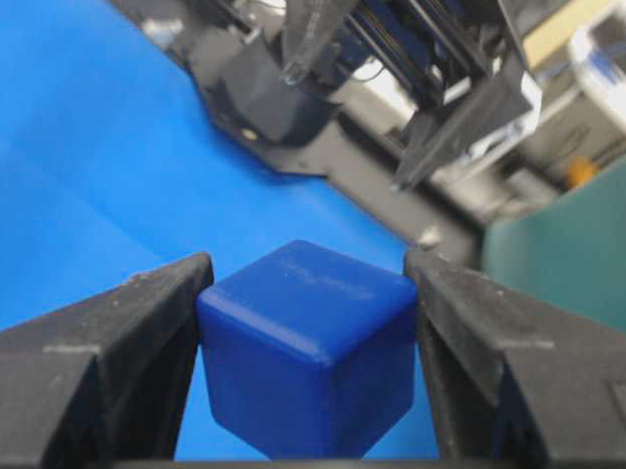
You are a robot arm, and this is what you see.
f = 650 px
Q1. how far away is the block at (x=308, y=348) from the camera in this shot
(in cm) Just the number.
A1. 12.8

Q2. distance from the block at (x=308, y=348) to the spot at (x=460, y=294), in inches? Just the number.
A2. 1.2

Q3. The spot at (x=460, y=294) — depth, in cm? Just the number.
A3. 11.8

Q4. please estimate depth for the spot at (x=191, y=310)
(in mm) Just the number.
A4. 146

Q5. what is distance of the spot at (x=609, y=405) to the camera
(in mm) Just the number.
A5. 79

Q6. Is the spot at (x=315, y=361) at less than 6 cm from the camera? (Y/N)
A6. N

